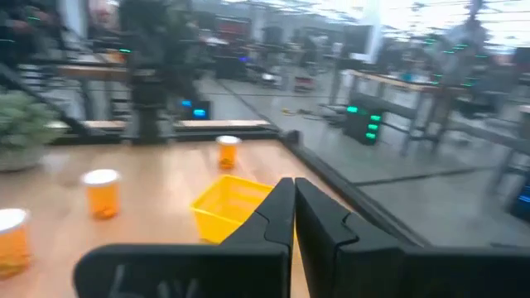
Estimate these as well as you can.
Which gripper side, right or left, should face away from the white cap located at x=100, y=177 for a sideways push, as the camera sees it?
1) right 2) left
1
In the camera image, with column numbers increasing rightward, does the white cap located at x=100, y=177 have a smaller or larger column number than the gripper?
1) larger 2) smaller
2
